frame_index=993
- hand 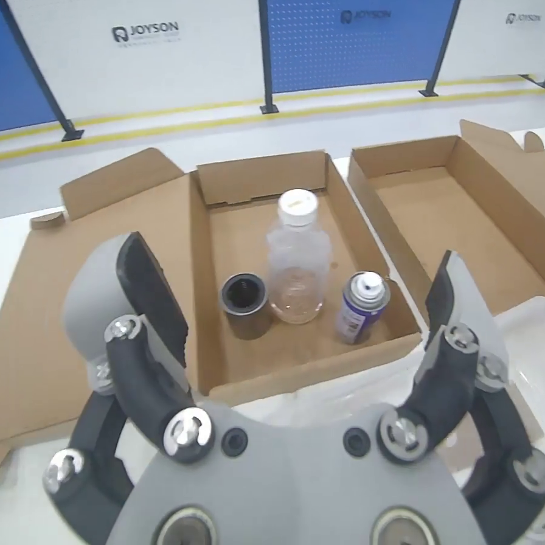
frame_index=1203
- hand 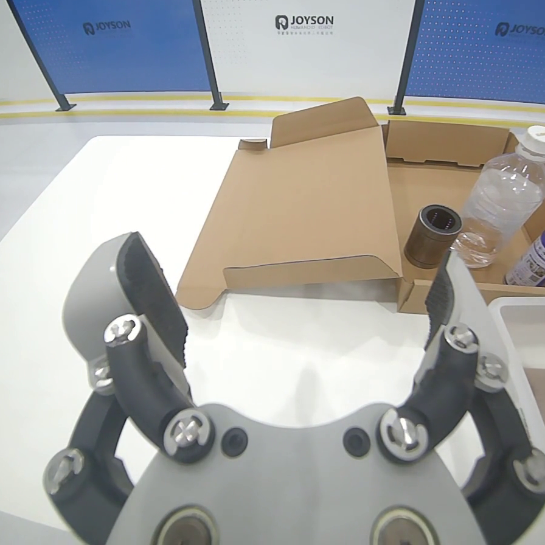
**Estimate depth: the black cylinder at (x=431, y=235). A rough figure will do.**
334 millimeters.

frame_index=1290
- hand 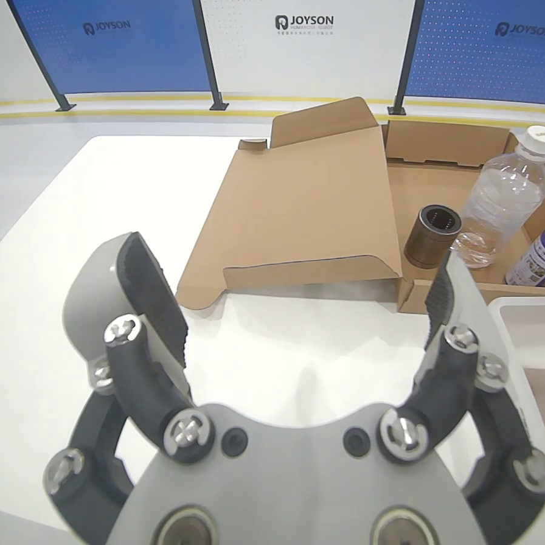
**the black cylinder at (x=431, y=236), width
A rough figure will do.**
47 millimeters.

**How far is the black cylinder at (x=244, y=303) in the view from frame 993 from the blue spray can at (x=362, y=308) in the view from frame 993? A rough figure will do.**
126 millimeters.

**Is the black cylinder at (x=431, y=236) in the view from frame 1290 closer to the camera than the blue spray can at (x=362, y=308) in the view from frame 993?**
Nope.

